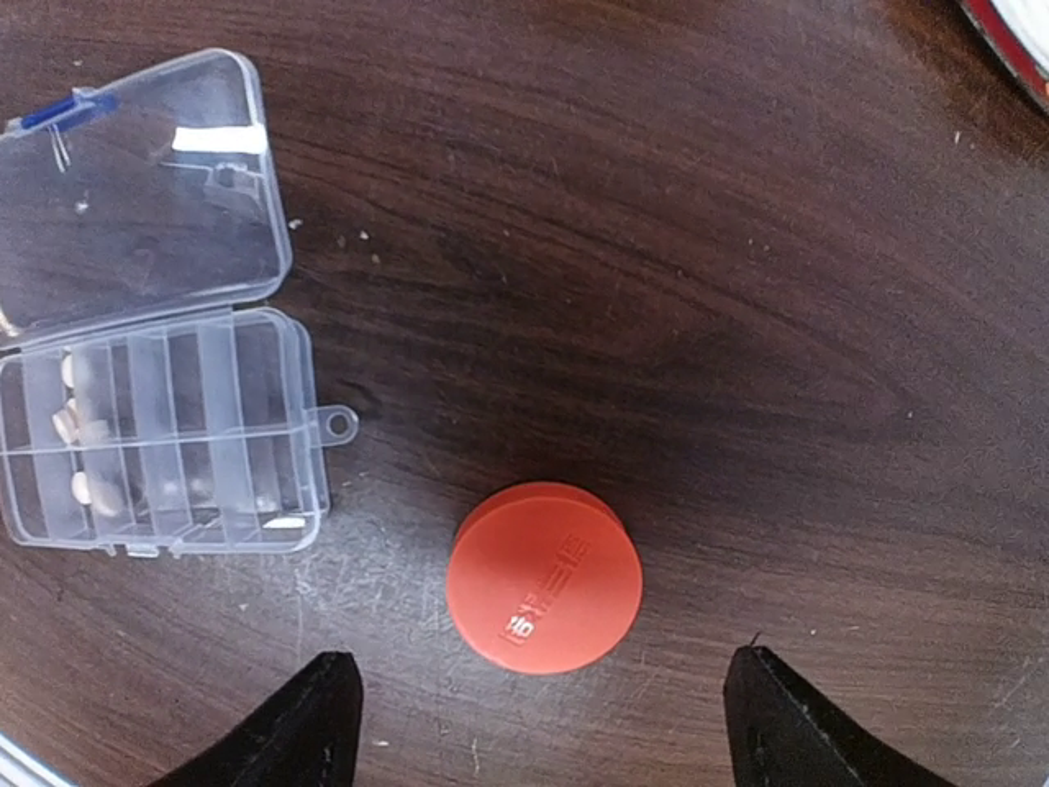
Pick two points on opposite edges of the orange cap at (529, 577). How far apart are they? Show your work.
Physical size ≈ 5.0 cm
Edge pixels: (448, 577), (641, 577)
Size in pixels = 641 - 448 = 193 px
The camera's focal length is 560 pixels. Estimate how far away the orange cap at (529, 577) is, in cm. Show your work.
Distance = focal length · physical size / size in pixels = 560 · 5.0 / 193 = 14.5 cm
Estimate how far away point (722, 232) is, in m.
0.15
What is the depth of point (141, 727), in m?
0.15
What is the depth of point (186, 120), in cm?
14.1
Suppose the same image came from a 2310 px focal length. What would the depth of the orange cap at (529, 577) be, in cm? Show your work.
Distance = focal length · physical size / size in pixels = 2310 · 5.0 / 193 = 59.8 cm
